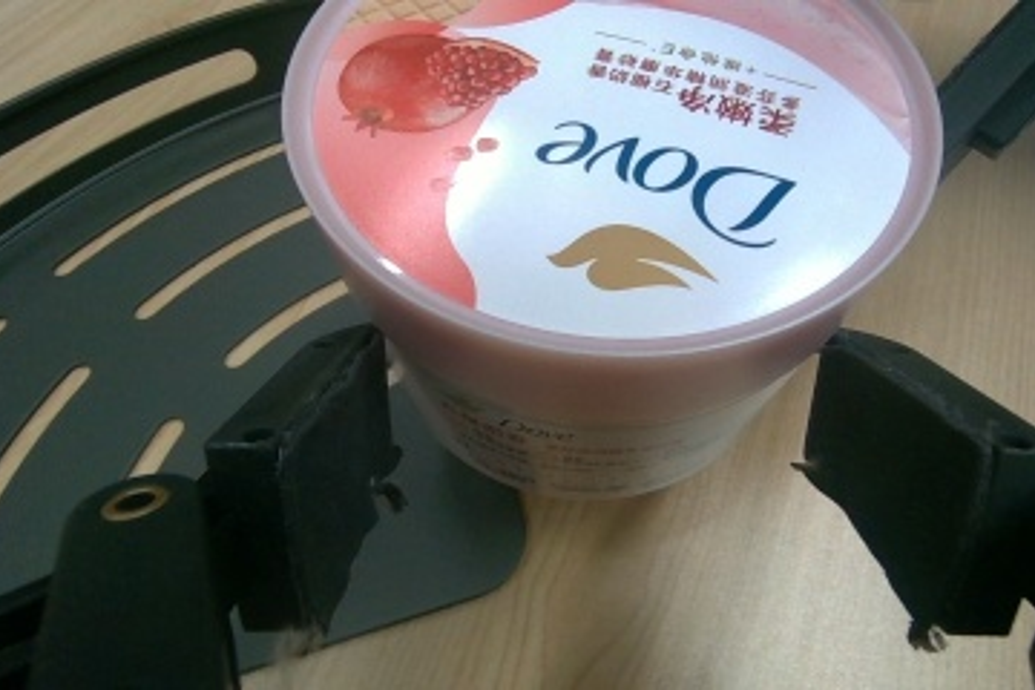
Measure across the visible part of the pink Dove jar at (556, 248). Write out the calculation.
Physical size ≈ 6.5 cm
Endpoints: (334, 248), (901, 248)
Size in the image = 901 - 334 = 567 px
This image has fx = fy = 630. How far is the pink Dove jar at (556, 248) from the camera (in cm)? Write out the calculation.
Distance = focal length × physical size / size in the image = 630 × 6.5 / 567 = 7.2 cm
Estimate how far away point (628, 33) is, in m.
0.085
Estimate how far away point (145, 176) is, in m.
0.237
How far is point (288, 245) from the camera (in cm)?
21.9
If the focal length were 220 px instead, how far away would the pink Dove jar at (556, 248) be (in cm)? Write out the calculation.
Distance = focal length × physical size / size in the image = 220 × 6.5 / 567 = 2.5 cm
